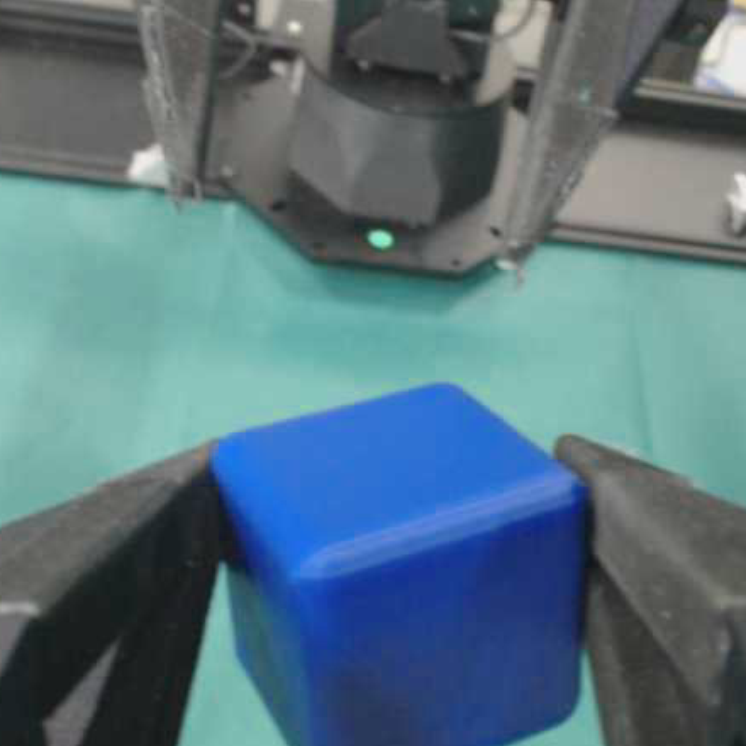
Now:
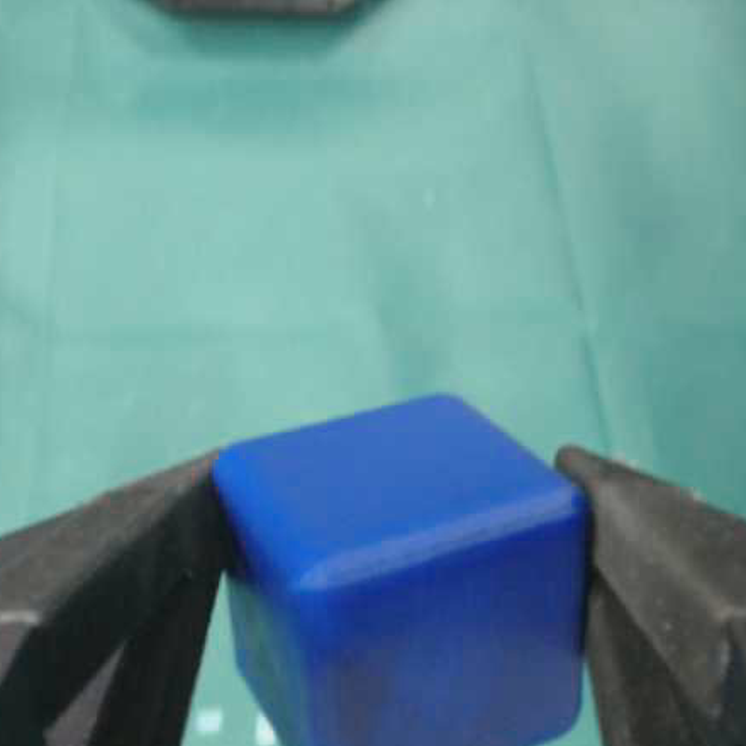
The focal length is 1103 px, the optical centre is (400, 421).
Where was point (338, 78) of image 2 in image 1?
[455, 333]
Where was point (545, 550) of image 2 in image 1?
moved
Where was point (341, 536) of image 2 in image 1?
moved
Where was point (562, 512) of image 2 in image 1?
moved
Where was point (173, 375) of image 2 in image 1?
hidden
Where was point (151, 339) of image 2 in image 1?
hidden
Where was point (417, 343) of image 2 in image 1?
hidden
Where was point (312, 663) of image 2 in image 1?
moved
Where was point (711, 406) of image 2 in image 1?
out of view
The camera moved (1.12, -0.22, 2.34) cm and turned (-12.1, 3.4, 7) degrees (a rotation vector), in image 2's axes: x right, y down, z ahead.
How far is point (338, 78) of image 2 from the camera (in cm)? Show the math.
Same point in image 1: (455, 333)
Lens distortion: small
Without the rotation = (455, 333) rotated by (12.1, -3.4, -7) degrees = (364, 89)
Disparity in x = 364 - 338 = 26 px
Pixels from centre = 364 - 400 = -36 px
Depth = (focal length × move right - pixels from centre × move ahead) / disparity = (1103 × 1.12 - (-36) × 2.34) / 26 = (1235.36 - (-84.24)) / 26 = 1319.6 / 26 = 50.8 cm
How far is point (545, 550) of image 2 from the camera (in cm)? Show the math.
Same point in image 1: it moved, so can't triangulate
Depth by eye ≈ 13.6 cm
